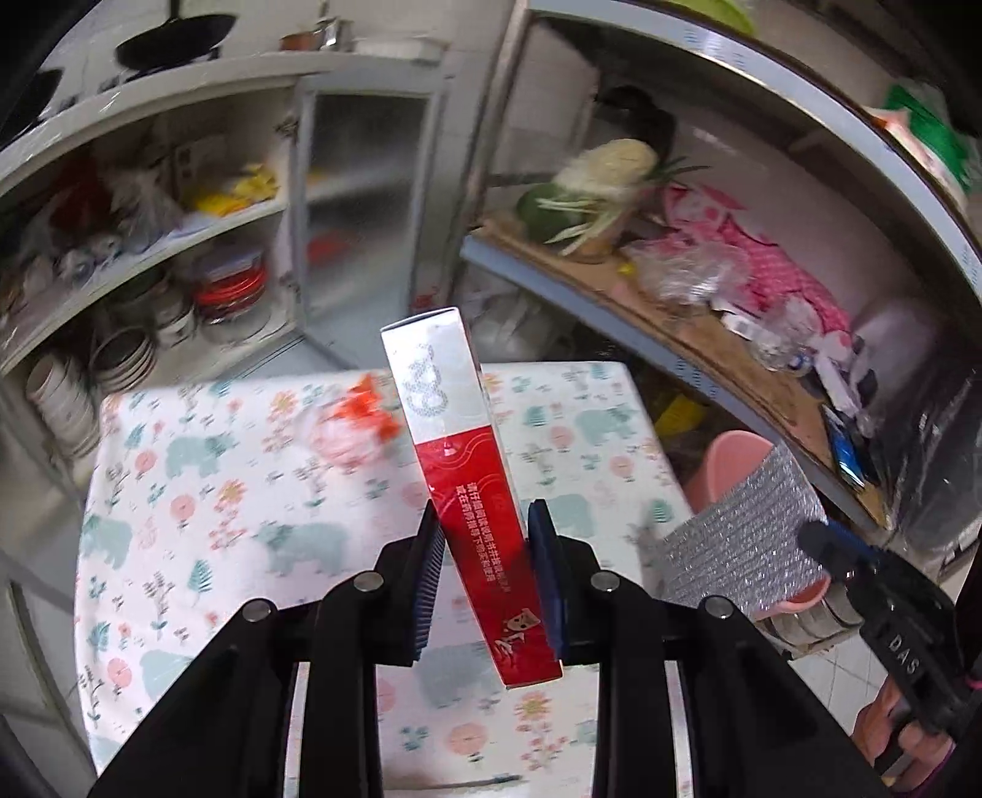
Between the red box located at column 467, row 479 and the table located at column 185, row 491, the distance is two hundred thirty-five millimetres.
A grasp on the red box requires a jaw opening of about twenty-three millimetres.
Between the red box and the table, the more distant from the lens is the table.
